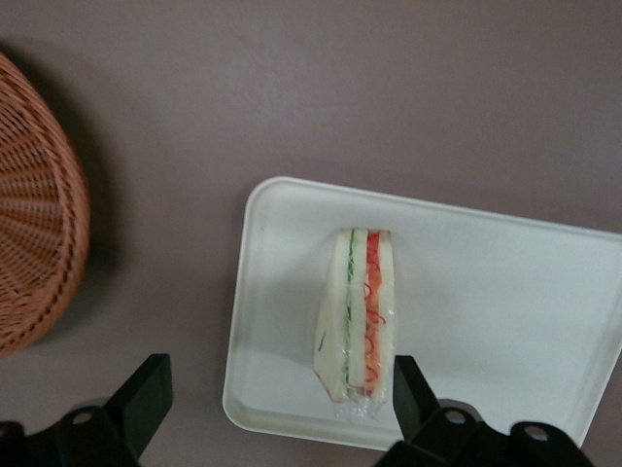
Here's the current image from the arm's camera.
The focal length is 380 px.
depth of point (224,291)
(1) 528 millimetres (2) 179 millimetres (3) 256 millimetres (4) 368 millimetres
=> 4
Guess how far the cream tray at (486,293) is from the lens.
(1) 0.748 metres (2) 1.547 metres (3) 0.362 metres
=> 3
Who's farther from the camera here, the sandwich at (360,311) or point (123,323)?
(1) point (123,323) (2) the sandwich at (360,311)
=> 1
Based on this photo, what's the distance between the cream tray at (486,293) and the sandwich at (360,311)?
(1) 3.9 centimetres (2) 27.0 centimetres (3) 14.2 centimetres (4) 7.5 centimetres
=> 3
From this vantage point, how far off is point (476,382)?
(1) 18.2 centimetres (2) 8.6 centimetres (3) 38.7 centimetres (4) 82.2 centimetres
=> 3
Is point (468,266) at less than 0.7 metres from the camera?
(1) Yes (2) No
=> 1
